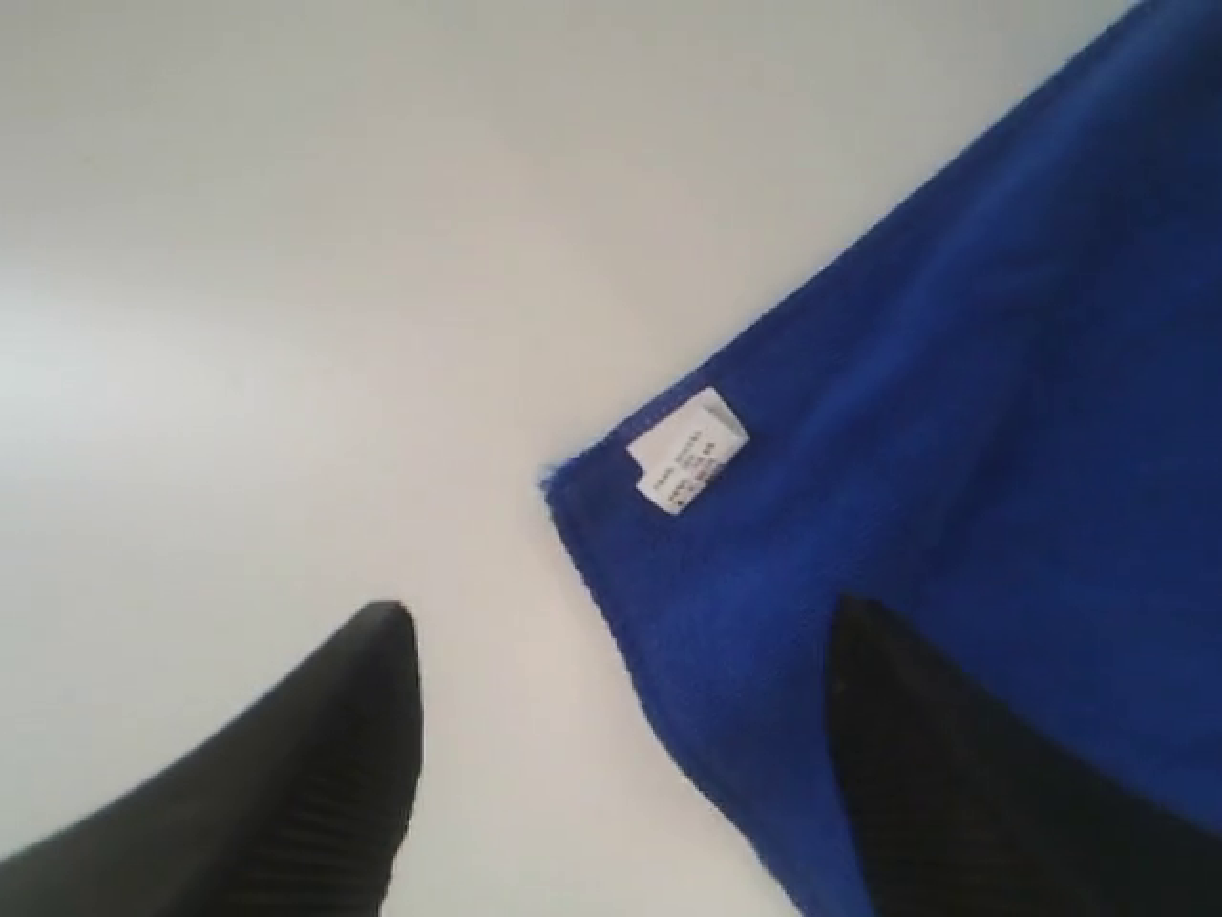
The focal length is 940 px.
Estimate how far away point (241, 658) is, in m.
0.317
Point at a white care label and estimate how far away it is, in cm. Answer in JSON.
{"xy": [680, 457], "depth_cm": 26.6}
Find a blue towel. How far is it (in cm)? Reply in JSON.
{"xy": [978, 409], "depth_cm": 24.2}
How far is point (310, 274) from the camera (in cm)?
31.8
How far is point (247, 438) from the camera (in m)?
0.322
